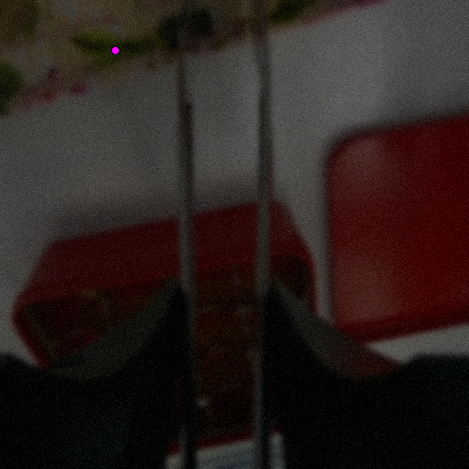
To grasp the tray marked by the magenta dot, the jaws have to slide left.
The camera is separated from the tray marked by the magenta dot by 20.6 cm.
